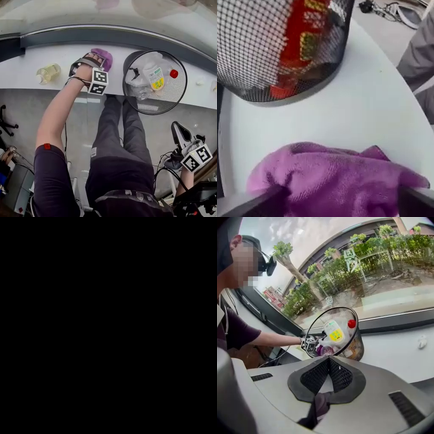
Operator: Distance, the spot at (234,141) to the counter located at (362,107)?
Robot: 20.9 centimeters
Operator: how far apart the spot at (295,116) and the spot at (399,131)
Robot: 15.0 centimeters
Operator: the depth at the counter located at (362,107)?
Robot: 15.9 centimeters
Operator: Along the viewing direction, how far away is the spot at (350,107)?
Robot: 16.1 centimeters
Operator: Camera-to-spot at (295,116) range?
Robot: 16.5 centimeters
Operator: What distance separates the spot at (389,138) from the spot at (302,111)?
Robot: 12.8 centimeters
